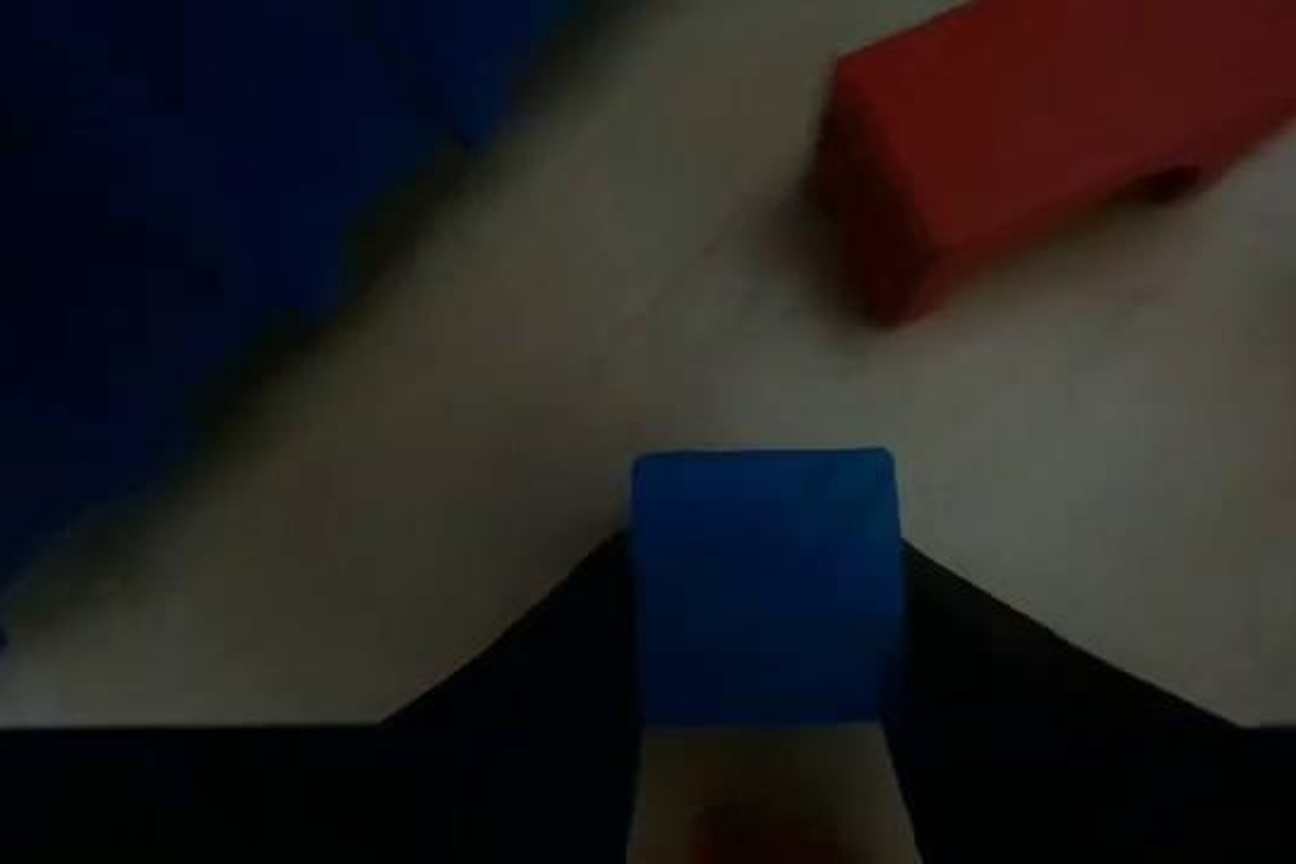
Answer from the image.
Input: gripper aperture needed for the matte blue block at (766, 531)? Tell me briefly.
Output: Maybe 2.8 centimeters.
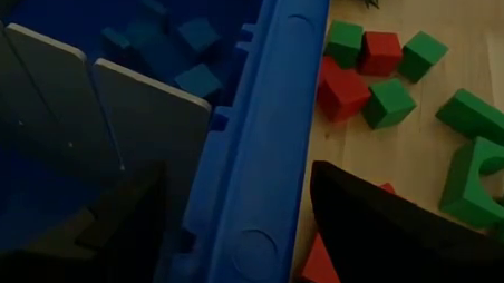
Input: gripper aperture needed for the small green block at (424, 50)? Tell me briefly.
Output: Maybe 2.9 centimeters.
